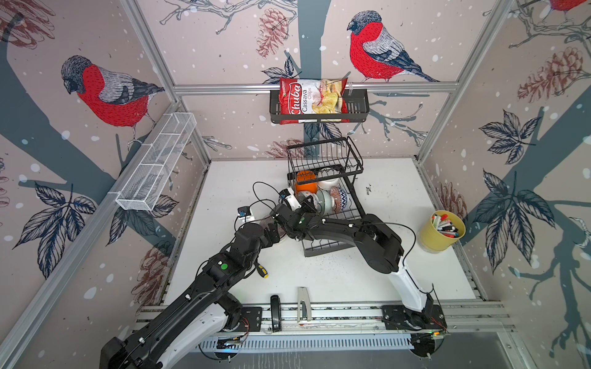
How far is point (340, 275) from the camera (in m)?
0.845
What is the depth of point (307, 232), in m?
0.674
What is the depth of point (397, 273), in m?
0.562
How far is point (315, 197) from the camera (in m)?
0.948
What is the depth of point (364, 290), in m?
0.813
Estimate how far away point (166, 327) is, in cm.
44.2
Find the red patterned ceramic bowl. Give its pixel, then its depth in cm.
(340, 197), 93.2 cm
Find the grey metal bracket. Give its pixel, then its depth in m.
(303, 292), 0.780 m
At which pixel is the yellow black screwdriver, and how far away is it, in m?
(260, 269), 0.835 m
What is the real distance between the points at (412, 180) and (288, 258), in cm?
73.3
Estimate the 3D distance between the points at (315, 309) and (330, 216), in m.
0.362
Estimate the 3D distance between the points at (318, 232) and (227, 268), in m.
0.257
